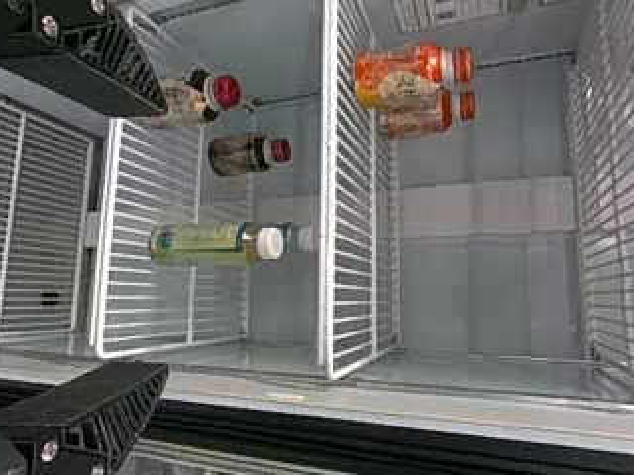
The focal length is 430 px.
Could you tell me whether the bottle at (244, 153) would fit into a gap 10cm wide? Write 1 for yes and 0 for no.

1

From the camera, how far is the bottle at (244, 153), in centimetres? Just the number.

66.8

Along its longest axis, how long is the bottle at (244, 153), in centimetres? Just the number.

13.1

